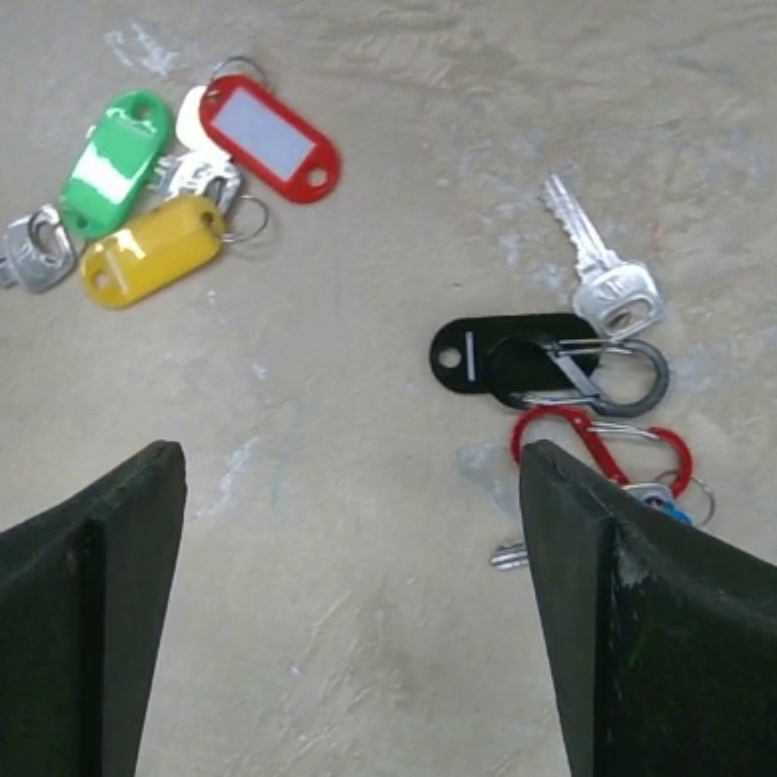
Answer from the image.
<question>Is it left or right that the green tag at [132, 132] needs to move in order to be horizontally centred in the image?</question>
<answer>Right.</answer>
<question>Where is the red clip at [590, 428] relative to the red tag at [248, 122] in the image, left or right?</question>
<answer>Right.</answer>
<question>Tell me the move, in the camera's own directions (left/right, up/down, forward/back), that brings the red clip at [590, 428] to where the yellow tag at [168, 242] is. (in mm)</question>
<answer>124 mm left; 55 mm up; 12 mm forward.</answer>
